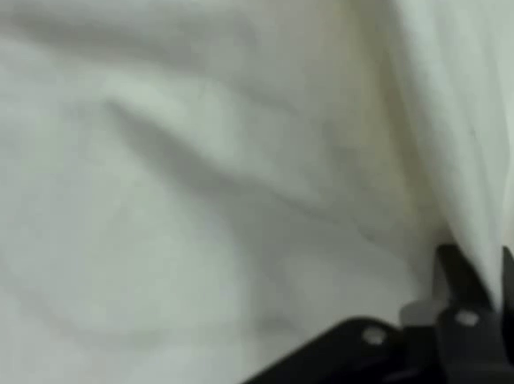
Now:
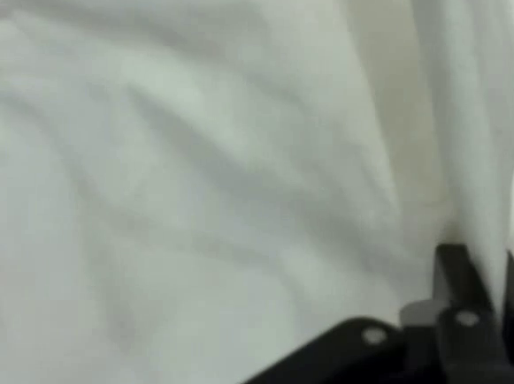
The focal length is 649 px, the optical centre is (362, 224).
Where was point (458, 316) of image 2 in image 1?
on the gripper
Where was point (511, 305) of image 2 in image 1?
on the gripper
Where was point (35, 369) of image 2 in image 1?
out of view
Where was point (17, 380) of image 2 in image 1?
out of view
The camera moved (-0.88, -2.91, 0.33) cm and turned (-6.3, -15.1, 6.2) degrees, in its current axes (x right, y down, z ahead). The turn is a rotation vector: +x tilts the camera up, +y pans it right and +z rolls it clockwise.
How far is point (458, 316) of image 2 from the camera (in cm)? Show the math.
In image 1: it moves with the camera, so can't triangulate
Depth by eye ≈ 12.7 cm
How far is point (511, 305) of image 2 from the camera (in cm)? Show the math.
In image 1: it moves with the camera, so can't triangulate
Depth by eye ≈ 13.8 cm
